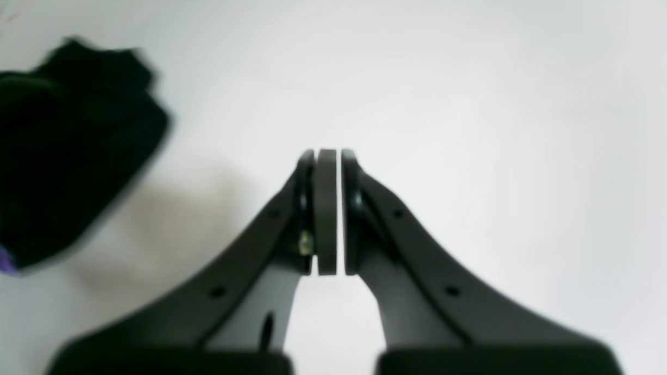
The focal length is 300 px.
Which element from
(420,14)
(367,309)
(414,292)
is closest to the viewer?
(414,292)

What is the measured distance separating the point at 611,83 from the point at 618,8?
0.324ft

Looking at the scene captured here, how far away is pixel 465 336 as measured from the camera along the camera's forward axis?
0.157 feet

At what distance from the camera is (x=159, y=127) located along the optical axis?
30.4 cm

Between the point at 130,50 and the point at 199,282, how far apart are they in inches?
15.76

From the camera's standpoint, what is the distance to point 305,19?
340mm

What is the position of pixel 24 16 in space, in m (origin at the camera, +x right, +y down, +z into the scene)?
(-0.424, -0.234, 0.399)

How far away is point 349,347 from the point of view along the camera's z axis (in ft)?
0.726

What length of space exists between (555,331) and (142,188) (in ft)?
1.050

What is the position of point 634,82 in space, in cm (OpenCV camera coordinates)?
(28.6, -10.0, 27.5)

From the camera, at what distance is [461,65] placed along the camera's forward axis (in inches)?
11.70

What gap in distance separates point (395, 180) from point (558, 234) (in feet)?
0.447

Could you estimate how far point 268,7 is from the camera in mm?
353

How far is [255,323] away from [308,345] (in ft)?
0.606

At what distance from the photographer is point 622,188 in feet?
0.799

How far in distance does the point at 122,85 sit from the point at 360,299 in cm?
33.0

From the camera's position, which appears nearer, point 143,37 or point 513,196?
point 513,196

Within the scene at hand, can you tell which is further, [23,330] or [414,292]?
[23,330]

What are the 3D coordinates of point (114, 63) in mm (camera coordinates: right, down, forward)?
(-246, -140, 332)

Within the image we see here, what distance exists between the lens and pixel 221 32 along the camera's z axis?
34.7 centimetres

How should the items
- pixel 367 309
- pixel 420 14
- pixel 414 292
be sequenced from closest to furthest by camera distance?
pixel 414 292 → pixel 367 309 → pixel 420 14

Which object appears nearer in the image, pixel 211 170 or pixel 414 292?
pixel 414 292

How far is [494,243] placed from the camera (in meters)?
0.240
